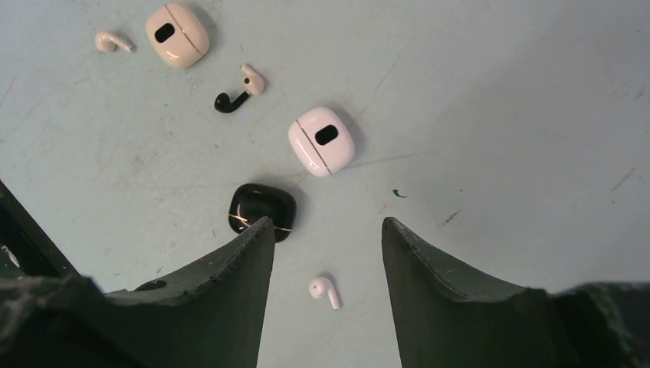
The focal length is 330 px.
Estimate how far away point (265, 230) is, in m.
0.129
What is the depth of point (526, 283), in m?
0.262
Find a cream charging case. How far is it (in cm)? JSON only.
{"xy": [321, 141], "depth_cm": 25.7}
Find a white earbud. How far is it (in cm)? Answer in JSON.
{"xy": [321, 287], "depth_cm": 26.3}
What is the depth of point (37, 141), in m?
0.300
